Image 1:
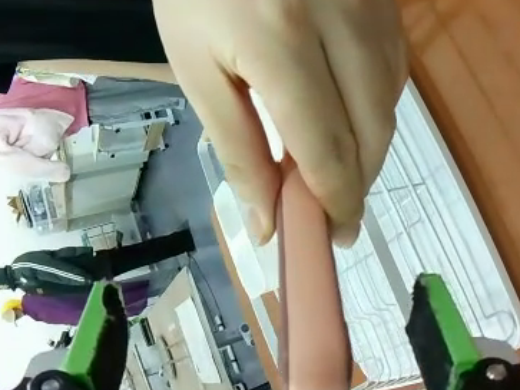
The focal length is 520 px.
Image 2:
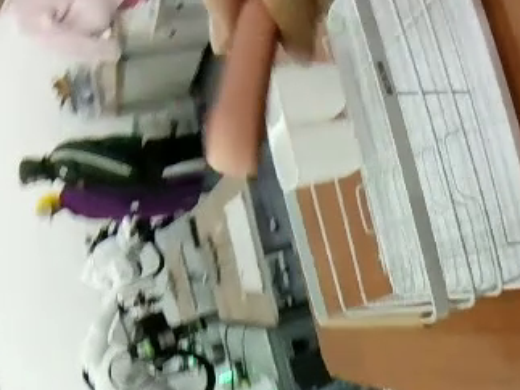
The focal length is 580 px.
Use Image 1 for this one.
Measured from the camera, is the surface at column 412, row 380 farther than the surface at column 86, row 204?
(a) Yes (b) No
(b)
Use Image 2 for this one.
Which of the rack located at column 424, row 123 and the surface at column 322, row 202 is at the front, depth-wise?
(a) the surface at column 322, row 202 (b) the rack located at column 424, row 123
(b)
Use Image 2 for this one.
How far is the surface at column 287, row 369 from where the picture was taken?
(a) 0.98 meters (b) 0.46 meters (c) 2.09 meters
(c)
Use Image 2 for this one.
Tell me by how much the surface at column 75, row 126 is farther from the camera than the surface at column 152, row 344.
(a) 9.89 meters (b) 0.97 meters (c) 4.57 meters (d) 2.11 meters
(c)
